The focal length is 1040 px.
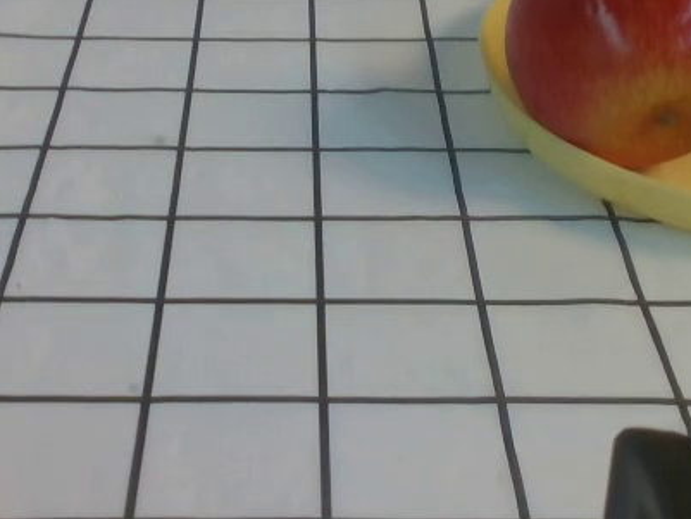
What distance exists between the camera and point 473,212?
13.65 inches

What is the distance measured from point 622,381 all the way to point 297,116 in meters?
0.161

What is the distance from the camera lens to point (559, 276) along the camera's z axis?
1.063 ft

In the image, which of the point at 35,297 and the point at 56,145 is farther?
the point at 56,145

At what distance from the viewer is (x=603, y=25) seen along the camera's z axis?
314 millimetres

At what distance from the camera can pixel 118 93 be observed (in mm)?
396

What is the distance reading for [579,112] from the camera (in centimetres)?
32.8

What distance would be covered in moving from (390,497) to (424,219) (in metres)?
0.113

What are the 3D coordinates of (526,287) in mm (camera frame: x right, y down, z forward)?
(55, 8, 319)

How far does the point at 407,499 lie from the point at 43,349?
112 mm

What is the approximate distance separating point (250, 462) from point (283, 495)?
13 millimetres

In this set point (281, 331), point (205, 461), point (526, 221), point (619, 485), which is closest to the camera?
point (619, 485)

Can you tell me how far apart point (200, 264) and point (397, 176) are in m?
0.080

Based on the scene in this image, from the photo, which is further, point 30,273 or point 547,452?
point 30,273

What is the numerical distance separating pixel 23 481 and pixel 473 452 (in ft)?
0.375

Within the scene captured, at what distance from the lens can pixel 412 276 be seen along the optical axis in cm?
32.2

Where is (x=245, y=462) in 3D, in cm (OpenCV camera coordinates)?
(-2.6, 5.2, 26.4)

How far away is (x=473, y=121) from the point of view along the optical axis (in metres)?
0.388

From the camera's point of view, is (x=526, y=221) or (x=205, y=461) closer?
(x=205, y=461)

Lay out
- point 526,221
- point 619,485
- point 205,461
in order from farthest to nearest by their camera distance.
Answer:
point 526,221 > point 205,461 > point 619,485

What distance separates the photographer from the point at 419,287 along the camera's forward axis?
0.318 m

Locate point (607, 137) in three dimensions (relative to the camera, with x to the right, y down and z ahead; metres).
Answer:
(0.081, -0.038, 0.331)

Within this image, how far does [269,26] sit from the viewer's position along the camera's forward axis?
1.439 feet
